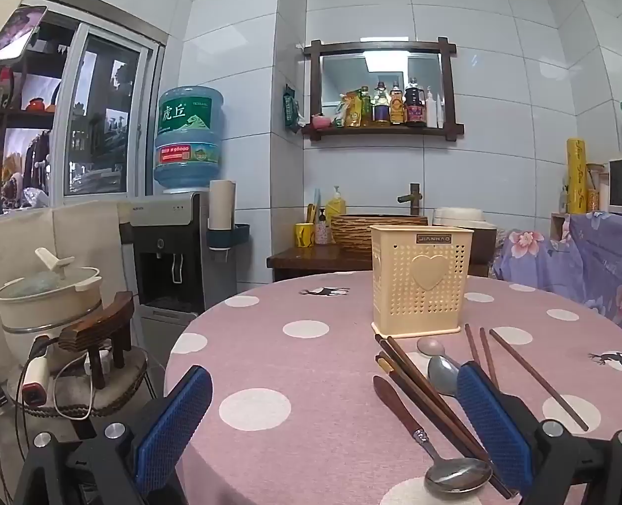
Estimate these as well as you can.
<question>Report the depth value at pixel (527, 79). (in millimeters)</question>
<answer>1097 mm</answer>
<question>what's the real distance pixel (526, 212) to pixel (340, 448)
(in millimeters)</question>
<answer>1498 mm</answer>
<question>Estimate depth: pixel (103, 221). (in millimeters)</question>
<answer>913 mm</answer>
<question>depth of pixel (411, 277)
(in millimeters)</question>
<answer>394 mm</answer>
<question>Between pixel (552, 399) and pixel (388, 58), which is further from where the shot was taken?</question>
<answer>pixel (388, 58)</answer>
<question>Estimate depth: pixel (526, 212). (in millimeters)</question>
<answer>1225 mm</answer>
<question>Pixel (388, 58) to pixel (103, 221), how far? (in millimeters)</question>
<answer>1480 mm</answer>
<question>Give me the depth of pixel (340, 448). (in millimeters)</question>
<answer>204 mm</answer>
